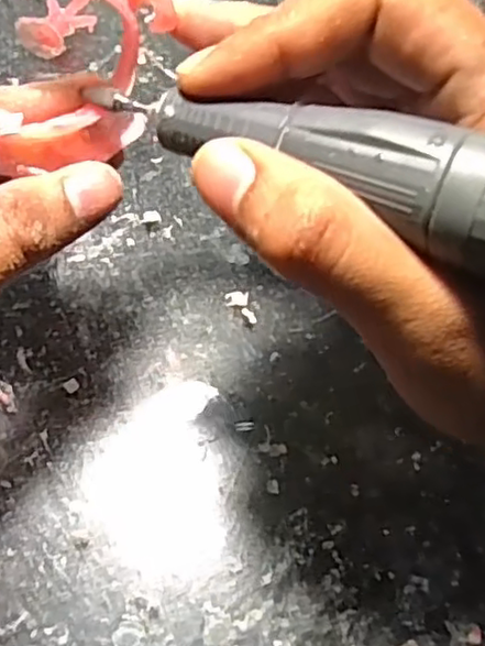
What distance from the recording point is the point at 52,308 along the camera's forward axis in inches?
10.28

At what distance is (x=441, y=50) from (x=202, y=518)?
0.154 meters

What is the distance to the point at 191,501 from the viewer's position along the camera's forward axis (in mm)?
233

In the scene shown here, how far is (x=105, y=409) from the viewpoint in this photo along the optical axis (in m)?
0.245

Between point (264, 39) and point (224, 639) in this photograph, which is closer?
point (264, 39)

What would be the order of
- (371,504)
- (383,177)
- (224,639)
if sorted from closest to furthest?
1. (383,177)
2. (224,639)
3. (371,504)

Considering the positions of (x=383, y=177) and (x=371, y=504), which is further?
(x=371, y=504)

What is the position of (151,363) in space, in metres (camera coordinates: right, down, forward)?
(-0.032, 0.014, 0.254)

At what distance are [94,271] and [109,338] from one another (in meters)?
0.029

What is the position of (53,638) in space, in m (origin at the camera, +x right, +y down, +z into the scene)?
(-0.054, 0.089, 0.209)

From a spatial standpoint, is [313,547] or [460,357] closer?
[460,357]

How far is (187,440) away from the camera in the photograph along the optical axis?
243 mm

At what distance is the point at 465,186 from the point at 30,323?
0.569ft

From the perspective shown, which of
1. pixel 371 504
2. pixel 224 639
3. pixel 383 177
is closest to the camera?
pixel 383 177

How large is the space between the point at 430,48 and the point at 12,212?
0.101 m

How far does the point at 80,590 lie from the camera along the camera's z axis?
0.709ft

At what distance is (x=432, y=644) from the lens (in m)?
0.216

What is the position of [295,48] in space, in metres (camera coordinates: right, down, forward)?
(0.011, -0.058, 0.151)

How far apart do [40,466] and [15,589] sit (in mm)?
37

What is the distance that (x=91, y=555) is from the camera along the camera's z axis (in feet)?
0.727

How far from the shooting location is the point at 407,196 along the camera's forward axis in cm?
13.9

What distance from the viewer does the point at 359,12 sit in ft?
0.474
